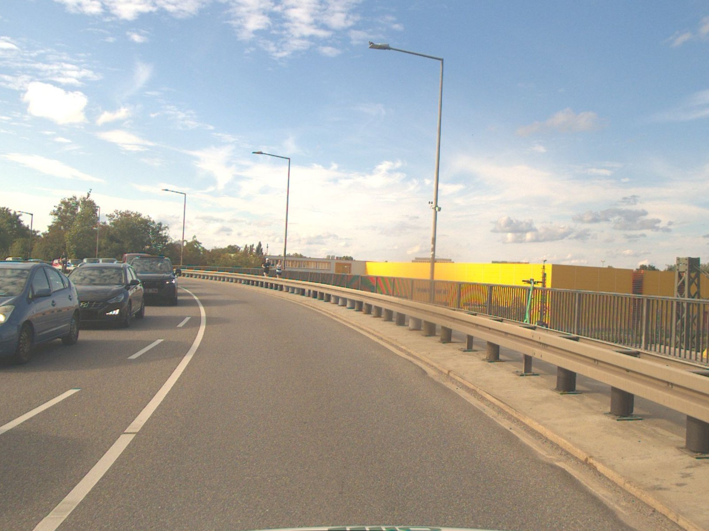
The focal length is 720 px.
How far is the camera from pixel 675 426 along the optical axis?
6.40 meters

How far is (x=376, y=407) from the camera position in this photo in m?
7.61

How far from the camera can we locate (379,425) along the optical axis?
6.75m

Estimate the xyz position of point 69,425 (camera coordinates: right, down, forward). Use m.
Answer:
(-2.69, 1.44, 6.73)

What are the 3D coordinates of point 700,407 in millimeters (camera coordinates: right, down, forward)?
(2442, 958, 5077)

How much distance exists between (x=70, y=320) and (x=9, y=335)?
274 cm

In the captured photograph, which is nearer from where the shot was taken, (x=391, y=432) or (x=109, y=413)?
(x=391, y=432)

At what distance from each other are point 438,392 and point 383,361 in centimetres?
286

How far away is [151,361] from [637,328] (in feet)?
25.9

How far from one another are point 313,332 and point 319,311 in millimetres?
6713

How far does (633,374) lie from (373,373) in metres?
4.53

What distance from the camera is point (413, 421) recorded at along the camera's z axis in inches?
275

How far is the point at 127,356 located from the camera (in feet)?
38.3

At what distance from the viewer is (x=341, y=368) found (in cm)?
1040

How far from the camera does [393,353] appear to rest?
12177 mm

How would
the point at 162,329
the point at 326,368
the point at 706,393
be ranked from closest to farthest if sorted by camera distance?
the point at 706,393 < the point at 326,368 < the point at 162,329

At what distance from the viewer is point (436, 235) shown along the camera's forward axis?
988 inches

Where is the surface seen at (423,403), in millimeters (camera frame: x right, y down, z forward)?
(769, 1462, 7965)

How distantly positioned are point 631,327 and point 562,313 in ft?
9.00

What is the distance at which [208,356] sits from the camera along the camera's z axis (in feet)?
38.2

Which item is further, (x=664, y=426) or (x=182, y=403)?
(x=182, y=403)

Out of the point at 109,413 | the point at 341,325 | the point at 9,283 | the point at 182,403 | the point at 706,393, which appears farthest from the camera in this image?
the point at 341,325

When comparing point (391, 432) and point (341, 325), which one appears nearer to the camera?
point (391, 432)
